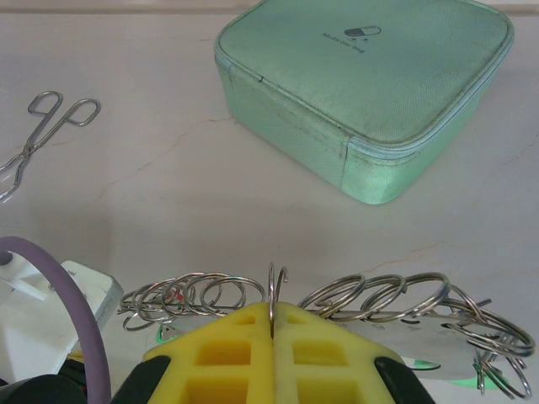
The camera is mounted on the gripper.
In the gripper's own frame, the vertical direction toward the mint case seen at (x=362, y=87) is up.
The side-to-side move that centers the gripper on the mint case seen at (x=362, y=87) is 3.3 inches right.
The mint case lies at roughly 11.9 inches from the camera.
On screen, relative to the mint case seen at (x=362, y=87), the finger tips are lower.
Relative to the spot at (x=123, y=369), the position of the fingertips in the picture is higher.
